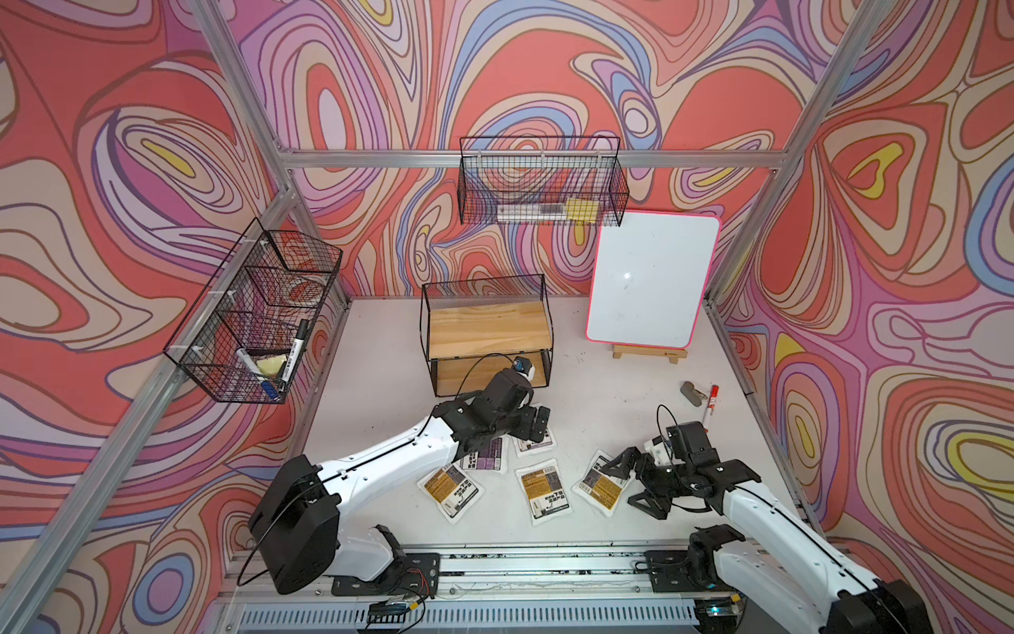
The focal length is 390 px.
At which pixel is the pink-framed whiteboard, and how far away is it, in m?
(652, 271), 0.958 m
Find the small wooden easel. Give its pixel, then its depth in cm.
(673, 354), 103.0 cm
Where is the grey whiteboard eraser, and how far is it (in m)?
(687, 388), 1.001 m
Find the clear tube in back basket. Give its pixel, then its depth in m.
(513, 212), 0.831 m
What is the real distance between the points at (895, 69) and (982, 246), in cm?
36.2
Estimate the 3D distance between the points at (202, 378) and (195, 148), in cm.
40.8
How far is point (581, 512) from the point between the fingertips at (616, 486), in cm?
9.4
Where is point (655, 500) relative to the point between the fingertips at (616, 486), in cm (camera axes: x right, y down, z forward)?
5.1, -0.6, -8.5
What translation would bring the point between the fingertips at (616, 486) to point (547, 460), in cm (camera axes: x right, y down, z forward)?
-13.7, -3.0, 7.2
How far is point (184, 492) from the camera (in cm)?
66.2
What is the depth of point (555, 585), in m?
0.741
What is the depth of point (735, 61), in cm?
79.0
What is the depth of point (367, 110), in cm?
85.2
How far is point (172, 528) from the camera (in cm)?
63.8
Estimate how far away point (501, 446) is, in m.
0.903
